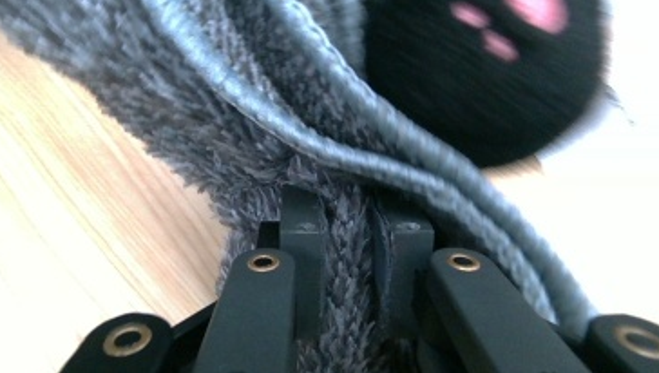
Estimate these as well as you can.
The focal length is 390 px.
Q: The spot at pixel 388,301 and the spot at pixel 138,276: how much farther off is the second one?
A: The spot at pixel 138,276 is farther by 69 millimeters.
Q: Is the spot at pixel 171,308 nearer than 220 millimeters to the camera or not? Yes or no?
A: yes
Q: Please estimate how far the spot at pixel 388,301 lies from the spot at pixel 649,334.
A: ~40 millimeters
Q: Estimate the distance between the camera and the spot at pixel 174,6.
A: Maybe 80 millimeters.
